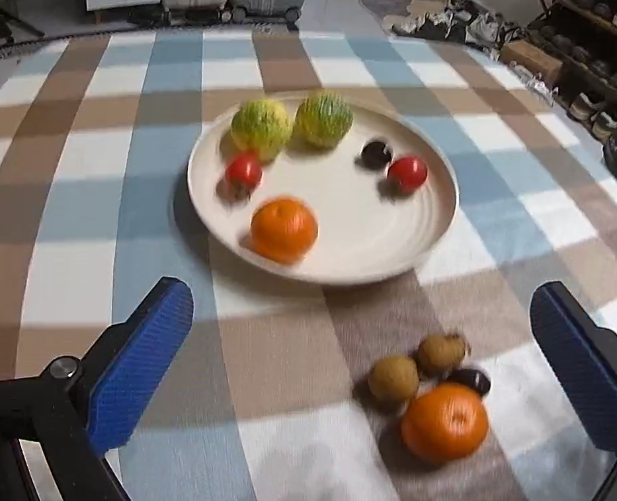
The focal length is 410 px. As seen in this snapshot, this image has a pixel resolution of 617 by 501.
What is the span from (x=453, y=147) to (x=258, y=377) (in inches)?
13.92

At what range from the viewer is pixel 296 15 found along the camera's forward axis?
1957 mm

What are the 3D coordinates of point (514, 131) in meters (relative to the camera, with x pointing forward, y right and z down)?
(0.502, 0.290, -0.160)

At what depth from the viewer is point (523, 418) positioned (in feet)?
0.829

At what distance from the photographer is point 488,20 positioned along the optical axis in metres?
2.198

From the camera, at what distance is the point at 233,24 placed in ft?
6.032

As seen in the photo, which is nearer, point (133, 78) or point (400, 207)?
point (400, 207)

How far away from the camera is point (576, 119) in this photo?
1.708 m

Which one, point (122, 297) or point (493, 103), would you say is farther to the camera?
point (493, 103)

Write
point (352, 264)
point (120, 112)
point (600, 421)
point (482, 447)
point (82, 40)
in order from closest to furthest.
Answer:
point (600, 421), point (482, 447), point (352, 264), point (120, 112), point (82, 40)

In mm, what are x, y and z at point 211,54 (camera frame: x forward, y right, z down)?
(540, -152, -281)

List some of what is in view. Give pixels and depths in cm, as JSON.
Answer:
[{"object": "cream plate", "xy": [372, 246], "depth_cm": 34.2}, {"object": "orange", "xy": [284, 229], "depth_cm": 29.9}, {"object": "dark plum", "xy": [471, 381], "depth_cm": 24.6}]

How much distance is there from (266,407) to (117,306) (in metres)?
0.133

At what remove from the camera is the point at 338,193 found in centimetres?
38.0

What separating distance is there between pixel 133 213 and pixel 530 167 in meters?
0.456

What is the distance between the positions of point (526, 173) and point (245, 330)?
377 mm

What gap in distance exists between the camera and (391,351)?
289mm

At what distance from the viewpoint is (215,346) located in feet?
0.914
